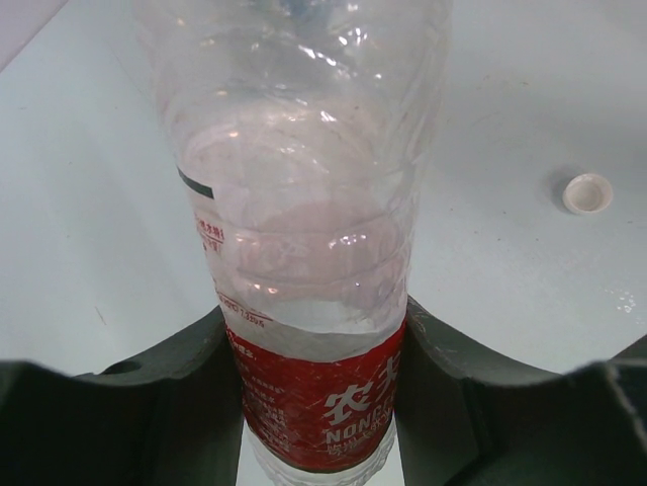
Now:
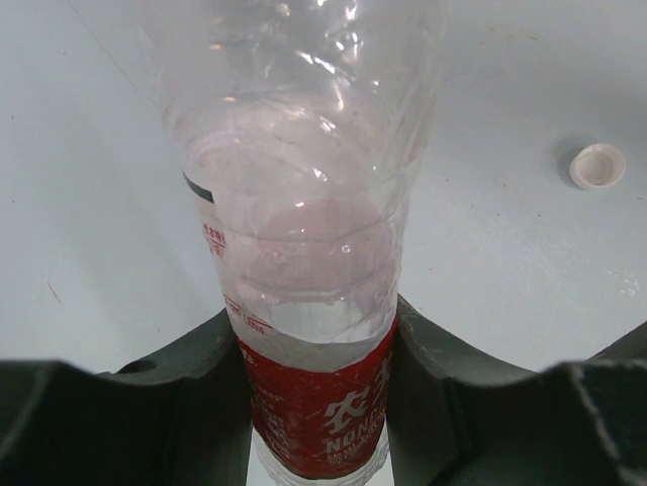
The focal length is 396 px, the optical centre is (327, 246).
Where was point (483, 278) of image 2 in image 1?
[488, 298]
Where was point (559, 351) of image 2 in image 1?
[563, 364]
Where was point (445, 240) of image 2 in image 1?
[451, 263]
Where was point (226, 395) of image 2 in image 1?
on the gripper
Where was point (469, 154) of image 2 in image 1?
[471, 186]
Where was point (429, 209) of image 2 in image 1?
[436, 235]
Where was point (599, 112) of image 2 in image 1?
[587, 146]
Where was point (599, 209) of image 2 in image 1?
[593, 232]
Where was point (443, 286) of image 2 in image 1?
[451, 305]
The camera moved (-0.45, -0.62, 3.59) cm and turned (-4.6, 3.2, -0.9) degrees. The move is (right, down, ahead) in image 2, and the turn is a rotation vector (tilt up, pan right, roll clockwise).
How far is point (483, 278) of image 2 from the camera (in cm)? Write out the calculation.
In image 1: (488, 298)
Lens distortion: small
Corrected for the turn = (488, 298) rotated by (4.6, -3.2, 0.9) degrees = (461, 267)
Disparity in x = 461 − 483 = -22 px
Pixels from centre = 461 − 327 = 134 px
Depth = (focal length × move right − pixels from centre × move ahead) / disparity = (396 × (-0.45) − 134 × 3.59) / (-22) = (-178.2 − 481.06) / (-22) = -659.26 / (-22) = 30.0 cm
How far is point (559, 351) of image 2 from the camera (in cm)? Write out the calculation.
In image 1: (563, 364)
Lens distortion: small
Corrected for the turn = (563, 364) rotated by (4.6, -3.2, 0.9) degrees = (528, 330)
Disparity in x = 528 − 559 = -31 px
Pixels from centre = 528 − 327 = 201 px
Depth = (focal length × move right − pixels from centre × move ahead) / disparity = (396 × (-0.45) − 201 × 3.59) / (-31) = (-178.2 − 721.59) / (-31) = -899.79 / (-31) = 29.0 cm
